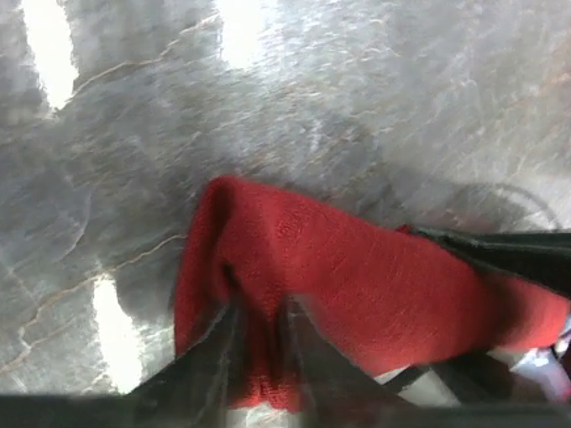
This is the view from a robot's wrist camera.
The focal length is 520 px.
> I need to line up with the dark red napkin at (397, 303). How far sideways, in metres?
The sideways correction needed to align the end effector with the dark red napkin is 0.044 meters to the right.
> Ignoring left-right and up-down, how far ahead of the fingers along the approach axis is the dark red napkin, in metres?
The approach depth from the fingertips to the dark red napkin is about 0.012 meters.
